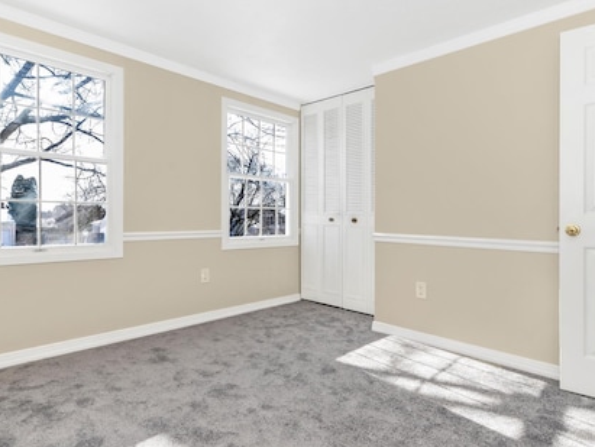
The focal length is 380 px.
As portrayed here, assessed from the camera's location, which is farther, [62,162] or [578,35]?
[62,162]

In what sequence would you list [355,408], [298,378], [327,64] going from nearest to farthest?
[355,408] → [298,378] → [327,64]

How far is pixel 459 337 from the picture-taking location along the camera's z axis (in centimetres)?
303

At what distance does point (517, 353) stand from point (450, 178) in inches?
54.3

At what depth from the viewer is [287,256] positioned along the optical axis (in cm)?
473

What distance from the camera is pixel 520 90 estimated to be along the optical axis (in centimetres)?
272

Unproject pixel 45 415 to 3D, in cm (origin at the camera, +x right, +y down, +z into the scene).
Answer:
(-133, 102, 203)

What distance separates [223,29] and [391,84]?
60.7 inches

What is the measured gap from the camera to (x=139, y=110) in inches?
133

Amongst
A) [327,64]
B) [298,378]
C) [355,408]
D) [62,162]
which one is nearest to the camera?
[355,408]

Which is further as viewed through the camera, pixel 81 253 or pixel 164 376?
pixel 81 253

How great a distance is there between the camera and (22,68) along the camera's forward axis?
2.82 metres

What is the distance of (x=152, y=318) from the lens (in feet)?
11.4

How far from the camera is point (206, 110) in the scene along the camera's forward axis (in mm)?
3870

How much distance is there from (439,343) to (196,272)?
91.9 inches

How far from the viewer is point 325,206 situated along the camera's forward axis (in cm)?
460

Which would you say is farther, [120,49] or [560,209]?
[120,49]

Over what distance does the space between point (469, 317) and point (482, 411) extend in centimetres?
97

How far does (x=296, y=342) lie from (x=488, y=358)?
1484 millimetres

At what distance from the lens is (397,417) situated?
6.73 feet

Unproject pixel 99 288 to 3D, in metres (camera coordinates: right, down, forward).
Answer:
(-1.64, 0.54, 3.16)

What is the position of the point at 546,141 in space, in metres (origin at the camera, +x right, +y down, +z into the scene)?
(1.71, -0.57, 2.60)

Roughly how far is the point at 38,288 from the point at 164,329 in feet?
3.61
